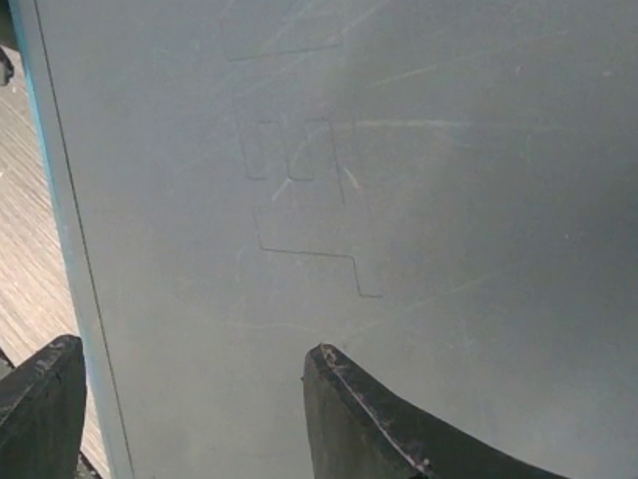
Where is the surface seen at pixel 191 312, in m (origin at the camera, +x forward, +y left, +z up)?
(0.276, 0.053, -0.030)

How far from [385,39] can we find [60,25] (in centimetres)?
15.9

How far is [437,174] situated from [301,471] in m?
0.12

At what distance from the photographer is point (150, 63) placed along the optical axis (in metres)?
0.27

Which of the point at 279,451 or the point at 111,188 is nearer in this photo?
the point at 279,451

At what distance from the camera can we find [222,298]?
0.27 metres

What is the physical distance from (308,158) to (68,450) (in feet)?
0.46

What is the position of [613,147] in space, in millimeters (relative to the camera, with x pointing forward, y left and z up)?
(187, -73, 23)

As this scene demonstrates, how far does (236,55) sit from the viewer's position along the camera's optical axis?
0.799ft

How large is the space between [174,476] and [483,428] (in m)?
0.15

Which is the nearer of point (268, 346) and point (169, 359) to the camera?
point (268, 346)

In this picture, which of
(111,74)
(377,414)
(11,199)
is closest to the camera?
(377,414)

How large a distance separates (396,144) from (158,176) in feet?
0.34

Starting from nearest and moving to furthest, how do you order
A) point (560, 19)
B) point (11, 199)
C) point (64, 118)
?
point (560, 19) → point (64, 118) → point (11, 199)

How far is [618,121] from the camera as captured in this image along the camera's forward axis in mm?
185

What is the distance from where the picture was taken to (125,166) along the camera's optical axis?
284 mm

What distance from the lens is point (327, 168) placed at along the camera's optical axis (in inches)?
9.10

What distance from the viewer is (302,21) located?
0.23 m

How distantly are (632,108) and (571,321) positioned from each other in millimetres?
58

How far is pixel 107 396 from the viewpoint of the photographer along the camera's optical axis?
0.32 metres

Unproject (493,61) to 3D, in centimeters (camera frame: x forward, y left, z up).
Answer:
(19.8, -4.7, 4.8)

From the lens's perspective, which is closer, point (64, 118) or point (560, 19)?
point (560, 19)

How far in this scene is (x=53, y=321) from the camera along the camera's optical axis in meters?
0.40
